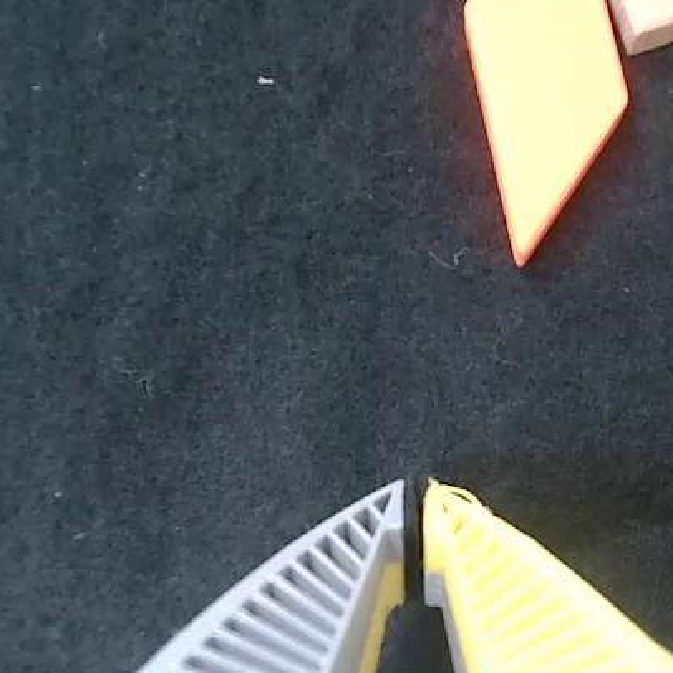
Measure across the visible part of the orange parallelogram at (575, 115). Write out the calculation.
True size ≈ 2.4 cm
Endpoints: (488, 134), (628, 105)
Size in pixels = √((628 - 488)² + (134 - 105)²) = 143 px
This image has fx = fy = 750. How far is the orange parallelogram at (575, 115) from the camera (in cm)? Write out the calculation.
Depth = focal length × true size / size in pixels = 750 × 2.4 / 143 = 12.6 cm
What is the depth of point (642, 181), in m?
0.136
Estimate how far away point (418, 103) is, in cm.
14.0
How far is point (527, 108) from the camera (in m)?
0.130
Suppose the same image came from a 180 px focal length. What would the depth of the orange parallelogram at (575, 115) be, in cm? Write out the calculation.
Depth = focal length × true size / size in pixels = 180 × 2.4 / 143 = 3.0 cm
